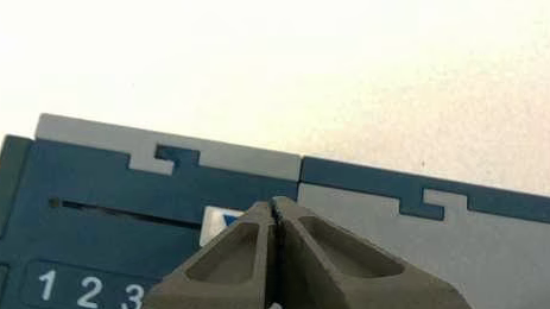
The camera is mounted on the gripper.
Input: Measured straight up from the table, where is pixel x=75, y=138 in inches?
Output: 3.4 inches.
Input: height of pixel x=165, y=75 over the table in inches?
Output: 0.0 inches.
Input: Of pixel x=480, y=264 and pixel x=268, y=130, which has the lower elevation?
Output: Pixel x=268, y=130.
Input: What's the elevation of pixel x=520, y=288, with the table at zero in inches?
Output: 3.4 inches.
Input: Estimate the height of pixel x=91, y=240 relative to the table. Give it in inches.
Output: 3.4 inches.
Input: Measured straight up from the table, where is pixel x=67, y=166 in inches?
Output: 3.4 inches.
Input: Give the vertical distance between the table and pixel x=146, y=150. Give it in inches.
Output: 3.4 inches.
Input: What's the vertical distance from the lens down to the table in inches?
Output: 10.6 inches.
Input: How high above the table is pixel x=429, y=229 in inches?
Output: 3.4 inches.
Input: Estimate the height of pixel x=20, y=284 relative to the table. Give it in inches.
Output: 3.4 inches.
